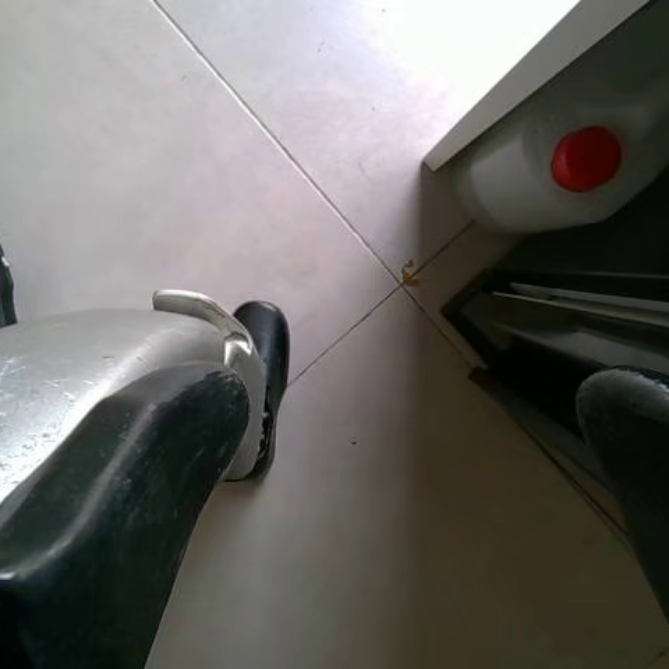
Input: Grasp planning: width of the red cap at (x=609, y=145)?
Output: approximately 4.7 centimetres
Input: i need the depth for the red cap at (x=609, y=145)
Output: approximately 37.6 centimetres
